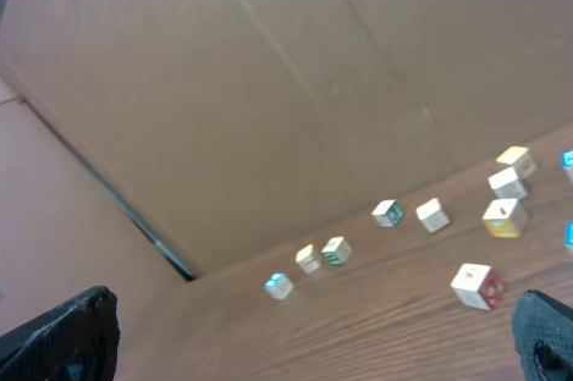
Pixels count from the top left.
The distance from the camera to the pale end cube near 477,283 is 36.5 cm.
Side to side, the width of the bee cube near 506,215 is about 4.6 cm.
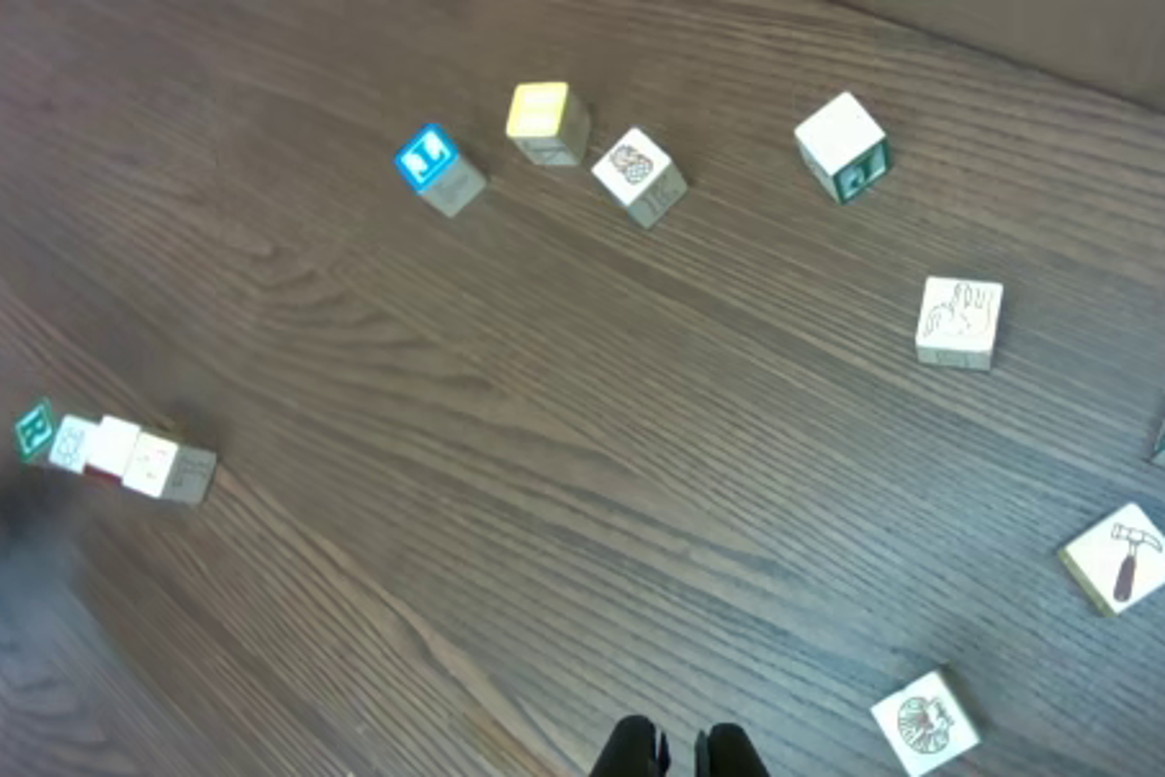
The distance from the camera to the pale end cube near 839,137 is 36.7 cm.
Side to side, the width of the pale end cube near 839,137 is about 3.4 cm.
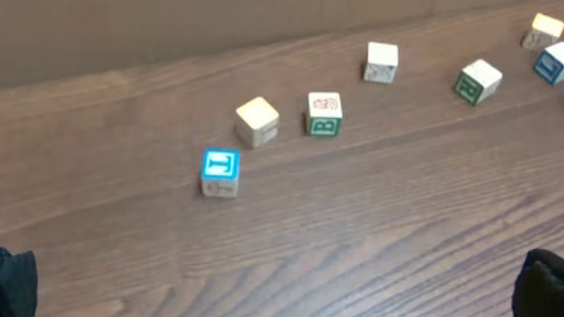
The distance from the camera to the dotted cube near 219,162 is 42.2 cm.
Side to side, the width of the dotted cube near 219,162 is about 3.2 cm.
